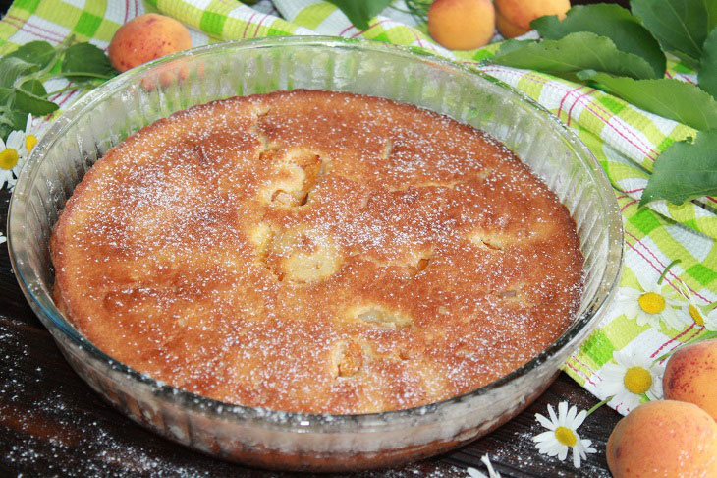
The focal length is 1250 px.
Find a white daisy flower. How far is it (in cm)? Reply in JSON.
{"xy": [650, 305], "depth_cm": 59.7}
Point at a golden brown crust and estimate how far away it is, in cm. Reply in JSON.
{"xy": [318, 256], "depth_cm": 56.9}
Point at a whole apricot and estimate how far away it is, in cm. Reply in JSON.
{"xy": [146, 40], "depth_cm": 68.5}
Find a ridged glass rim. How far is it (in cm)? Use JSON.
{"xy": [277, 415], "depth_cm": 47.7}
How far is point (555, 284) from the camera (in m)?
0.570
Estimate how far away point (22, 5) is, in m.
0.746
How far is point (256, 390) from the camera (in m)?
0.516
